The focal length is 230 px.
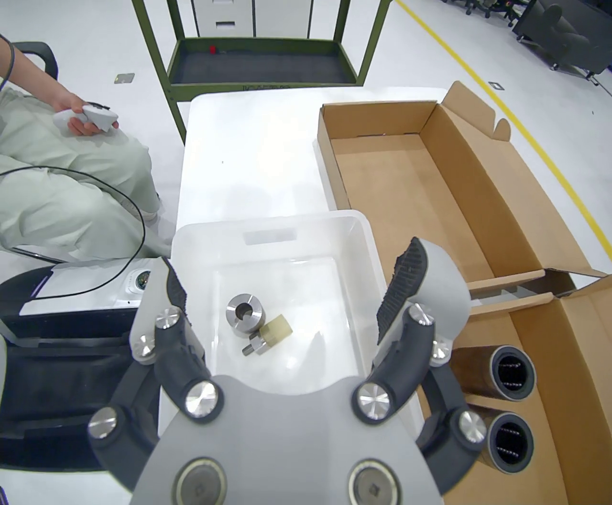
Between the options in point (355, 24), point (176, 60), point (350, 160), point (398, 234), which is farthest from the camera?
point (355, 24)

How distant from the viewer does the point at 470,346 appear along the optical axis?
10.79 inches

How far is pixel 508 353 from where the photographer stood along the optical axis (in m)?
0.21

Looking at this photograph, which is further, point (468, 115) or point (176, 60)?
point (176, 60)

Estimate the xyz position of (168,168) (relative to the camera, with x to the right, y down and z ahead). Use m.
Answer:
(-0.671, -0.382, 1.153)

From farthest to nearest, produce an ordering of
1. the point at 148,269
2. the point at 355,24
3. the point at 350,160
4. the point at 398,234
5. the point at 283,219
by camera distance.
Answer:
the point at 355,24 > the point at 148,269 > the point at 350,160 > the point at 398,234 > the point at 283,219

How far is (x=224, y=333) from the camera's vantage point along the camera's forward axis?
27.5cm

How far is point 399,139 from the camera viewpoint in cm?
43.2

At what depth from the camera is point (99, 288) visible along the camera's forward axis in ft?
1.57

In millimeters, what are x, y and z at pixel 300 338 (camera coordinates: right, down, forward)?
(1, 115, 275)

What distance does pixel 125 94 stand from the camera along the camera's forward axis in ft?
4.58

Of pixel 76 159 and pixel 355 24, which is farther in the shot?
pixel 355 24

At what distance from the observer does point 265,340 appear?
9.98 inches

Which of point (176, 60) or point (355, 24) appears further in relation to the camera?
point (355, 24)

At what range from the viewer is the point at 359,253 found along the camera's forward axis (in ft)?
0.81

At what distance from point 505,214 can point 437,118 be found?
0.21 meters

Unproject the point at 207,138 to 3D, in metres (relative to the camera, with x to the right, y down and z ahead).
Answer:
(-0.170, -0.192, 0.419)

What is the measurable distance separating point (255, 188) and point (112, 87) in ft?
5.99

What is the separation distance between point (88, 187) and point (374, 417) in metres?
0.67

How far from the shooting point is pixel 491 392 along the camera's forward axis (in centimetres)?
19.8

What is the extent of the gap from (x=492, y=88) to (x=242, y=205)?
2480mm

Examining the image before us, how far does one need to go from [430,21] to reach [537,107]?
1.54m

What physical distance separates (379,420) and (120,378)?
28.18 inches
